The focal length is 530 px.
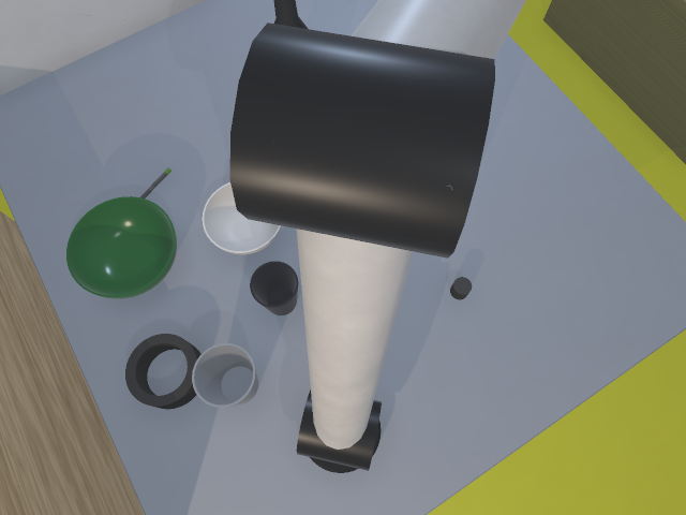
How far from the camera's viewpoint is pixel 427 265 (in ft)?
2.87

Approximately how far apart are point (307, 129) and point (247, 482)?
68.5cm

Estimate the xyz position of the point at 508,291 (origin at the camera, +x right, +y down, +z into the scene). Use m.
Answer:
(0.268, 0.055, 0.856)

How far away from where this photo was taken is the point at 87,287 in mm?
810

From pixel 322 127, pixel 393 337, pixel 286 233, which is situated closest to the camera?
pixel 322 127

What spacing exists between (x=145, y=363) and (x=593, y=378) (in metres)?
0.68

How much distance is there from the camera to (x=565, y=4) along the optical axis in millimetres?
1705

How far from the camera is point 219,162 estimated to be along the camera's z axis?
0.95m

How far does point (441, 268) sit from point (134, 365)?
0.50m

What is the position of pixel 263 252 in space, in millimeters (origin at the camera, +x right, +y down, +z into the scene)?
(-134, -8, 885)

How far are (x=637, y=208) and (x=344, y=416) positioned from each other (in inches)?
26.60

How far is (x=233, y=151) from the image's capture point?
0.676 feet

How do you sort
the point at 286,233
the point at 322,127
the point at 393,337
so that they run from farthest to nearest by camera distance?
the point at 286,233 > the point at 393,337 > the point at 322,127

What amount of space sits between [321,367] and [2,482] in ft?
1.91

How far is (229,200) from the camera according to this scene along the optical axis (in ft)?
2.94

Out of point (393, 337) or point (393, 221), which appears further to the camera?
point (393, 337)

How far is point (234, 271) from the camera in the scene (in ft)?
2.87

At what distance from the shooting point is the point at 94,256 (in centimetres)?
86.4

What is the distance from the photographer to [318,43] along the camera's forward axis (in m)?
0.21

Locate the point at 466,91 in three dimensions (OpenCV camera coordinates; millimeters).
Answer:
(46, -62, 197)

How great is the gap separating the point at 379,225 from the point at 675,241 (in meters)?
0.86

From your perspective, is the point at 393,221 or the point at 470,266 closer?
the point at 393,221

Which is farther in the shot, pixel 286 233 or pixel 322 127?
pixel 286 233
